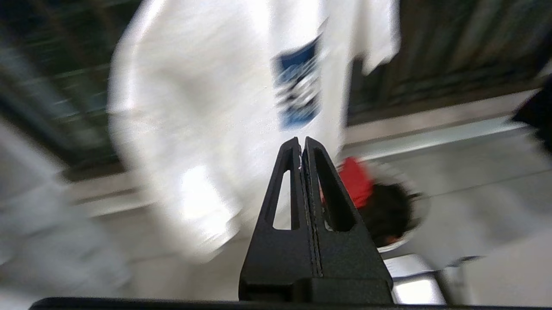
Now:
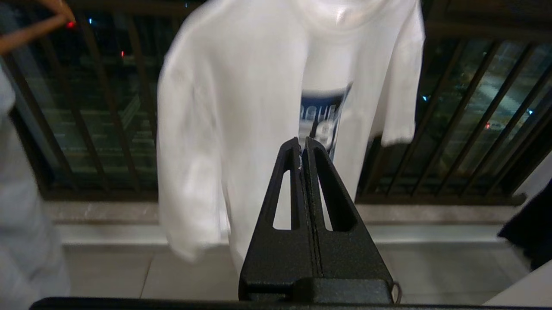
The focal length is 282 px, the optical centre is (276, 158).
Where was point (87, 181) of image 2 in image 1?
[104, 155]
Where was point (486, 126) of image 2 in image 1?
[512, 5]
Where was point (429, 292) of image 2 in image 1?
[452, 190]
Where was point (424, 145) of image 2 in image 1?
[439, 44]
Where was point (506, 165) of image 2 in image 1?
[535, 45]
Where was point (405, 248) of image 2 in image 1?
[425, 152]
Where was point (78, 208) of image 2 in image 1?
[105, 182]
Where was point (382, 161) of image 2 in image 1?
[393, 72]
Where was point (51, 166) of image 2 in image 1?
[65, 150]
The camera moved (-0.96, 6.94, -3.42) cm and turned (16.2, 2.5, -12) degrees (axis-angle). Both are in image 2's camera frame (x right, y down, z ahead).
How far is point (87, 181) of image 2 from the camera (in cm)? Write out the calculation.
In image 1: (104, 155)
Lens distortion: small
Without the rotation = (104, 155) rotated by (-16.2, -2.5, 12) degrees = (79, 197)
Shift in y = 197 − 181 = 16 px
Pixels from centre = 197 − 158 = 39 px
Depth = (focal length × move down − pixels from centre × move ahead) ÷ shift = (282 × 6.94 − 39 × (-3.42)) ÷ 16 = (1957.08 − (-133.38)) ÷ 16 = 2090.46 ÷ 16 = 130.7 cm
